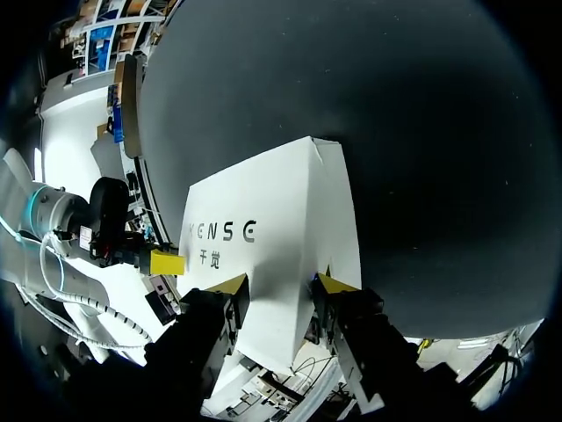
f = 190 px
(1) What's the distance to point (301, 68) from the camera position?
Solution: 12.2 centimetres
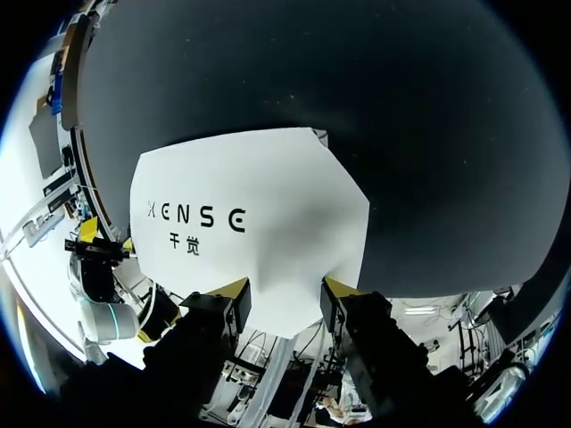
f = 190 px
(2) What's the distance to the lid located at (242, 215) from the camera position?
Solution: 12.2 centimetres
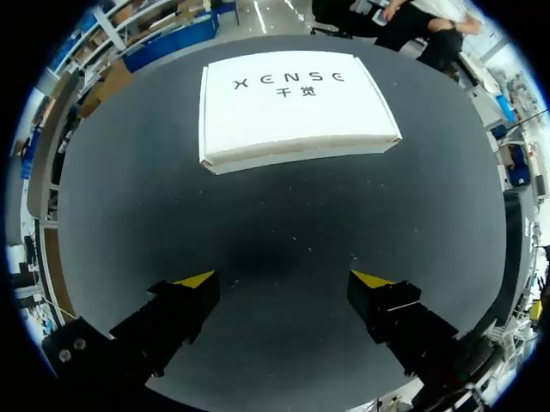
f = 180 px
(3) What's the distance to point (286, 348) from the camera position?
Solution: 17.3 centimetres
